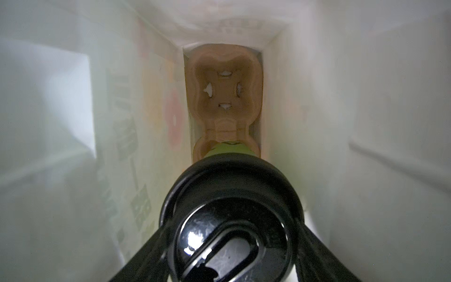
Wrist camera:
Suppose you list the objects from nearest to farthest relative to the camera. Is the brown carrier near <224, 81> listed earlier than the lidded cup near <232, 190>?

no

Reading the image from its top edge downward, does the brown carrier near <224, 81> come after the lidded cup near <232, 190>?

no

